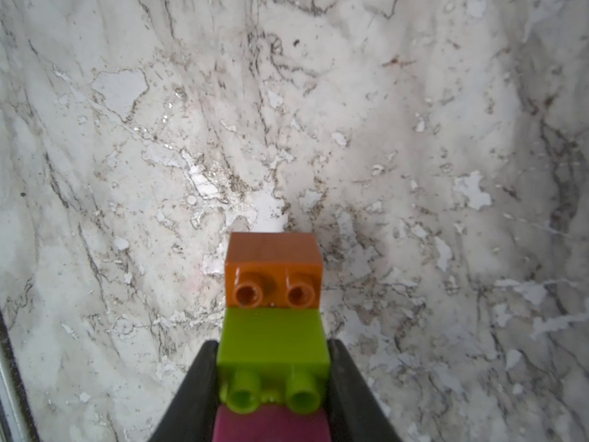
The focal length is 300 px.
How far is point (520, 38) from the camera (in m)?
0.112
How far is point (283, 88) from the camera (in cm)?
13.3
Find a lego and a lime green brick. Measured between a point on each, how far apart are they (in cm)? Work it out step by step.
Lego: pixel (273, 264), depth ≈ 9.2 cm
Lime green brick: pixel (273, 359), depth ≈ 7.9 cm
Offset in the image plane ≈ 2.1 cm
Depth offset = 9.2 - 7.9 = 1.3 cm
Distance = √(offset in the image plane² + depth offset²) = √(2.1² + 1.3²) = 2.5 cm
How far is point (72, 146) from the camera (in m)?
0.161
